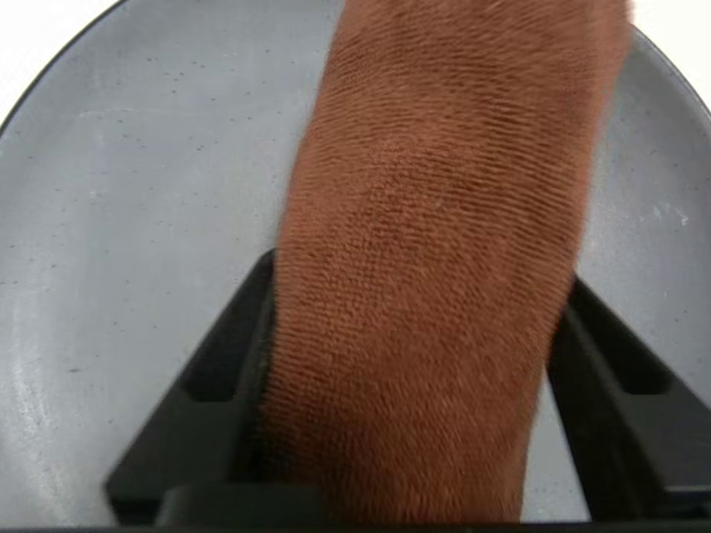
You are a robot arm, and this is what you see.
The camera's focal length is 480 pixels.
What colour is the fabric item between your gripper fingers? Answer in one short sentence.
The fabric item is reddish-brown.
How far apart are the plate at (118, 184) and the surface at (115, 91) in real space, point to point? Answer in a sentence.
distance from the plate at (118, 184) to the surface at (115, 91) is roughly 2.8cm
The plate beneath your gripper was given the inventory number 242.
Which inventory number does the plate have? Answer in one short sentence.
The plate's inventory number is 242.
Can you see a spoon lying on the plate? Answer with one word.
No
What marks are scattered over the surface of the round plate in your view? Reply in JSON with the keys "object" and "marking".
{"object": "round plate", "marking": "small dark specks"}
